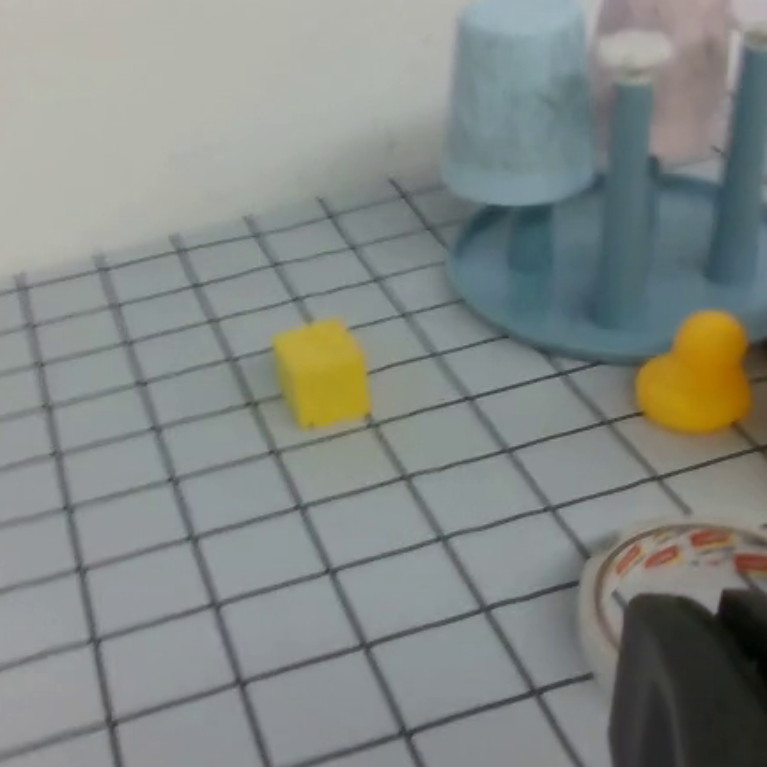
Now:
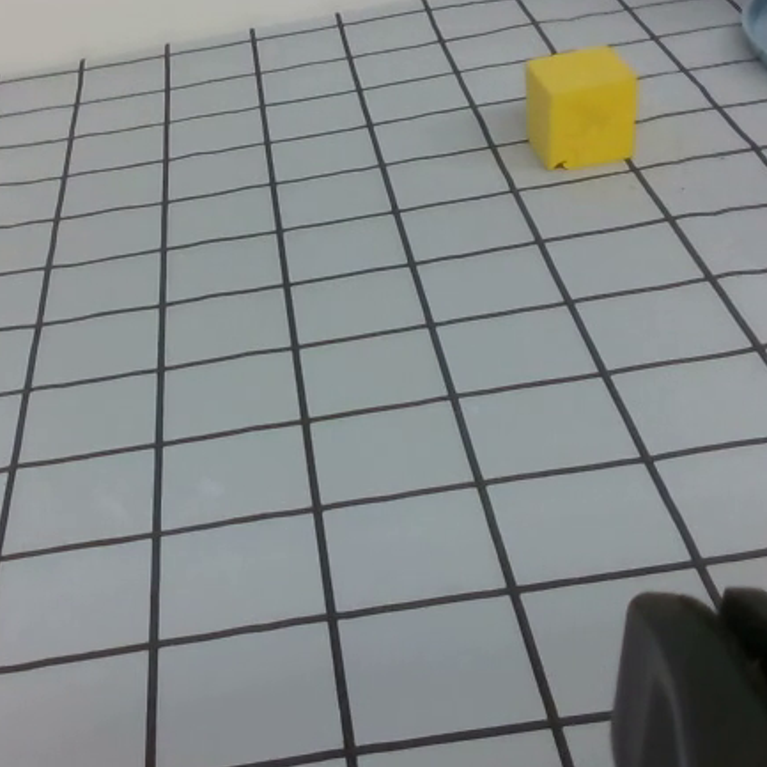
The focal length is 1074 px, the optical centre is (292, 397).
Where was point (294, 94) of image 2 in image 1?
[67, 349]
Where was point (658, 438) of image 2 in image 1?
[413, 712]
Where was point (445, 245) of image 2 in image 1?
[221, 514]
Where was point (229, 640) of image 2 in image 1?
out of view
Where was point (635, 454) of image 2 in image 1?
[396, 731]
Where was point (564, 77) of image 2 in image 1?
[302, 355]
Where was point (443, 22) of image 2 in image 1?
[194, 264]
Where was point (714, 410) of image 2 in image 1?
[455, 677]
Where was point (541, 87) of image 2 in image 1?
[284, 363]
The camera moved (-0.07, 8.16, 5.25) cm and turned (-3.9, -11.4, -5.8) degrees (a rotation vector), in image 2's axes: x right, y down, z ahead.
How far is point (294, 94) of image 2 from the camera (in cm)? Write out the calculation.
Match in image 1: (67, 349)
Lens distortion: small
With the camera's turn undone = (67, 349) rotated by (3.9, 11.4, 5.8) degrees = (293, 266)
Parallax in y = 266 - 94 = 172 px
Pixels from centre = 266 - 397 = -131 px
Depth = (focal length * move down - pixels from centre * move ahead) / parallax = (1074 * 8.16 - (-131) * 5.25) / 172 = (8763.84 - (-687.75)) / 172 = 9451.59 / 172 = 55.0 cm
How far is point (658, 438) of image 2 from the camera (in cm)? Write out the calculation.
Match in image 1: (413, 712)
Lens distortion: small
With the camera's turn undone = (413, 712) rotated by (3.9, 11.4, 5.8) degrees = (603, 667)
Parallax in y = 667 - 438 = 229 px
Pixels from centre = 667 - 397 = 270 px
Depth = (focal length * move down - pixels from centre * move ahead) / parallax = (1074 * 8.16 - 270 * 5.25) / 229 = (8763.84 - 1417.5) / 229 = 7346.34 / 229 = 32.1 cm
